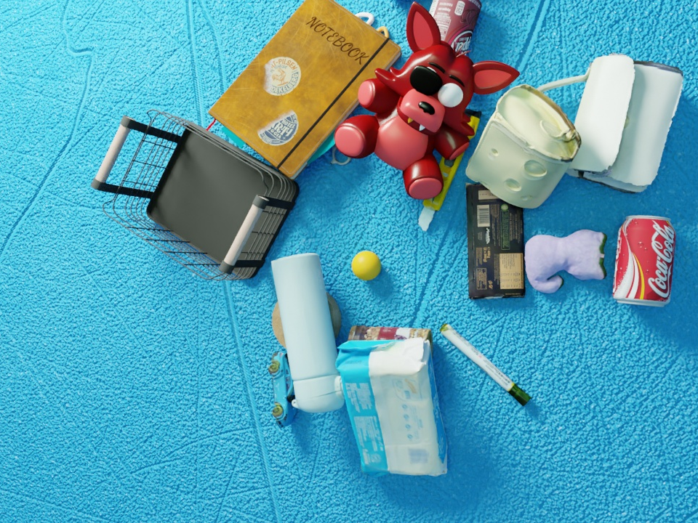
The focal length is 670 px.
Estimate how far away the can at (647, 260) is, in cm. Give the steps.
Endpoints: (649, 216), (642, 305)
Physical size ≈ 10.8 cm
Apparent size = √((649 - 642)² + (305 - 216)²) = 89 px
Distance = focal length × physical size / apparent size = 670 × 10.8 / 89 = 81.3 cm
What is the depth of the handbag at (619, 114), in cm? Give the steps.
Endpoints: (537, 88), (682, 88)
Physical size ≈ 17.8 cm
Apparent size = 682 - 537 = 145 px
Distance = focal length × physical size / apparent size = 670 × 17.8 / 145 = 82.2 cm
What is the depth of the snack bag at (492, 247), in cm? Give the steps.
Endpoints: (481, 184), (483, 298)
Physical size ≈ 14.9 cm
Apparent size = √((483 - 481)² + (298 - 184)²) = 114 px
Distance = focal length × physical size / apparent size = 670 × 14.9 / 114 = 87.6 cm
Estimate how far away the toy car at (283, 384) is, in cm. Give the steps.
Endpoints: (278, 351), (285, 426)
Physical size ≈ 10.4 cm
Apparent size = √((285 - 278)² + (426 - 351)²) = 75 px
Distance = focal length × physical size / apparent size = 670 × 10.4 / 75 = 92.9 cm
